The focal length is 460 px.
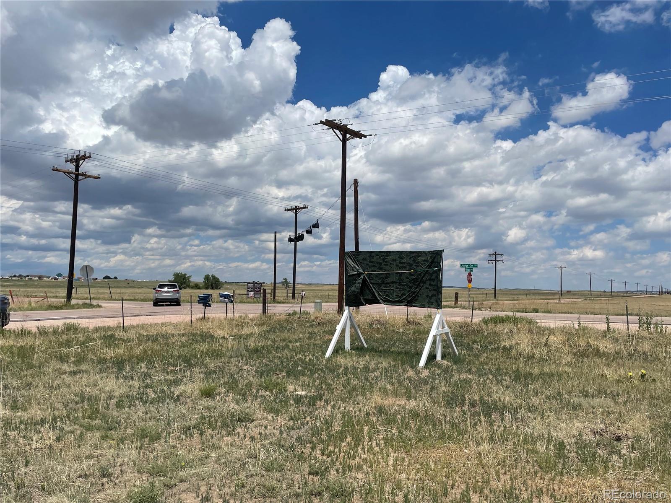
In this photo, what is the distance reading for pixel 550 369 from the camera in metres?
10.5

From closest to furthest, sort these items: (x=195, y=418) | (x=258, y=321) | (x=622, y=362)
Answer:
(x=195, y=418) → (x=622, y=362) → (x=258, y=321)

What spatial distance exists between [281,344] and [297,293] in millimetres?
60576

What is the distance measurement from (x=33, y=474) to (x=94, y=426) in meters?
1.63

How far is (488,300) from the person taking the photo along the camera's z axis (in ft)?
245

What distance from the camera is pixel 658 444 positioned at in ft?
18.4

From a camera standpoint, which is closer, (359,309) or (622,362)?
(622,362)

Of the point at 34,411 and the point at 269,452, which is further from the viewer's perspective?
the point at 34,411

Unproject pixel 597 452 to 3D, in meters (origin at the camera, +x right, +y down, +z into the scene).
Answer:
(3.06, 2.35, 5.39)

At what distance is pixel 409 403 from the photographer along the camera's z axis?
7.64 meters

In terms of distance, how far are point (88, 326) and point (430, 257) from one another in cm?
1526

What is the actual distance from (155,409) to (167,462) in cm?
227

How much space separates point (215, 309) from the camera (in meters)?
35.6

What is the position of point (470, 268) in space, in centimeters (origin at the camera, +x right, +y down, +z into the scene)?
(1175, 148, 4028)

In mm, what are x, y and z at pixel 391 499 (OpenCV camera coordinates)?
(524, 2326, 4328)

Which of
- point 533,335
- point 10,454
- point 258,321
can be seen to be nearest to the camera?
point 10,454

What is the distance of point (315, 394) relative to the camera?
326 inches

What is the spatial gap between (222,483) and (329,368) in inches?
240

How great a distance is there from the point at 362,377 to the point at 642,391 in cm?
514

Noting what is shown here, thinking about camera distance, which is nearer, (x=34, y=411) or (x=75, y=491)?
(x=75, y=491)

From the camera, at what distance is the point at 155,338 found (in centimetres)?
1538

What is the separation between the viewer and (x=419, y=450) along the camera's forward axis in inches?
218

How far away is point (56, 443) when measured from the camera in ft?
18.8
